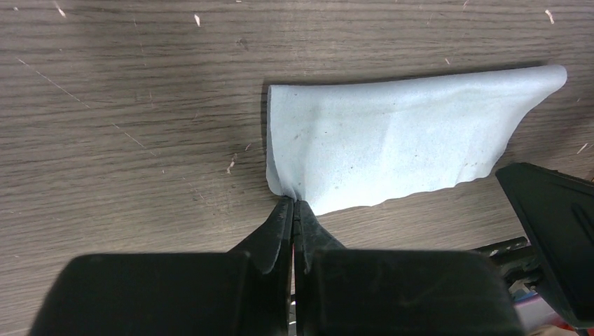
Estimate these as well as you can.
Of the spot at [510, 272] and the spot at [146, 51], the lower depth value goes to the spot at [146, 51].
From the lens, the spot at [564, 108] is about seventeen centimetres away.
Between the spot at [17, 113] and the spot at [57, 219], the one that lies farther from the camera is the spot at [57, 219].
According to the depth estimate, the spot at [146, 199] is twelve centimetres from the camera.
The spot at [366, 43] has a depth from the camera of eleven centimetres.
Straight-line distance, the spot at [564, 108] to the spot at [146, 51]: twenty-one centimetres.
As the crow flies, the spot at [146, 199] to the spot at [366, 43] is eleven centimetres.
